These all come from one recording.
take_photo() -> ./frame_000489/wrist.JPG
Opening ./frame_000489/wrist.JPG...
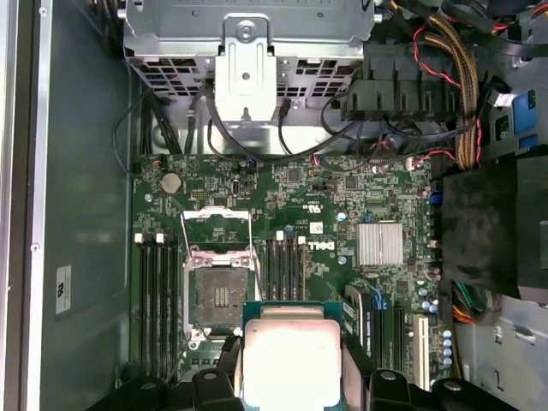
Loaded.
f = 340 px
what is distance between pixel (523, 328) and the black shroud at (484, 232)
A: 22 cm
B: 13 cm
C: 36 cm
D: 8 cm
D
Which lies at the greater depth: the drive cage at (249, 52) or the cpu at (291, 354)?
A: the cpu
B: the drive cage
B
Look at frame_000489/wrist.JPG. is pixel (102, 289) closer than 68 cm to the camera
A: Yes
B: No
A
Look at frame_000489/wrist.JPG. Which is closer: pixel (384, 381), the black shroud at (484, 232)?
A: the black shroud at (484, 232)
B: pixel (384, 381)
B
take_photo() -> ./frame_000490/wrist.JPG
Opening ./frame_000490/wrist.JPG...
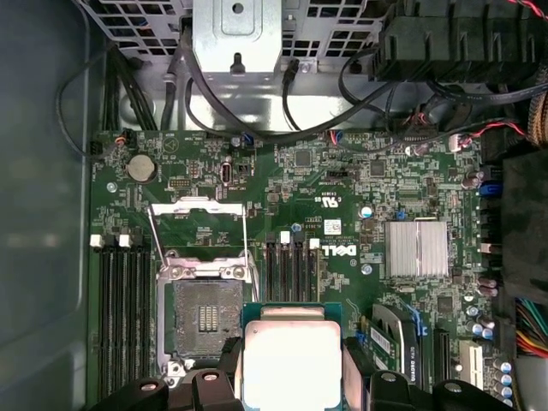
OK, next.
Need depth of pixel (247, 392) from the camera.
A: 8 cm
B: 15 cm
B
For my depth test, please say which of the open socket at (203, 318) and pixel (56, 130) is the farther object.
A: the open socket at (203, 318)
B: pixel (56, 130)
A
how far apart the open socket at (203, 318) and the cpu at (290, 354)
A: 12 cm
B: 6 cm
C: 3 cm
A
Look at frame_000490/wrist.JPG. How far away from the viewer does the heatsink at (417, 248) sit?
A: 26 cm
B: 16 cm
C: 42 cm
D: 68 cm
A
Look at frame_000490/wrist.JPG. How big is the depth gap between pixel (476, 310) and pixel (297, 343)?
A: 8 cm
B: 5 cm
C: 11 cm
C
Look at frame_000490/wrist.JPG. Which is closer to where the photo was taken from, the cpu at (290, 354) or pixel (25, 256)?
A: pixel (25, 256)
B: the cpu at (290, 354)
B
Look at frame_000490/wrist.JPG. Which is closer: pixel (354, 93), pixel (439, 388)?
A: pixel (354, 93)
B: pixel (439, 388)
B
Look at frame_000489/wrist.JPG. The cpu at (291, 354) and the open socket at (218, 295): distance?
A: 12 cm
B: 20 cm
B
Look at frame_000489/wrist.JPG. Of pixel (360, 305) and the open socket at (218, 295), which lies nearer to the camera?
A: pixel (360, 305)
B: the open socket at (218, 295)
A
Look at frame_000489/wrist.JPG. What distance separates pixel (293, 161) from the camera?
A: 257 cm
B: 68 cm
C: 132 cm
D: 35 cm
D
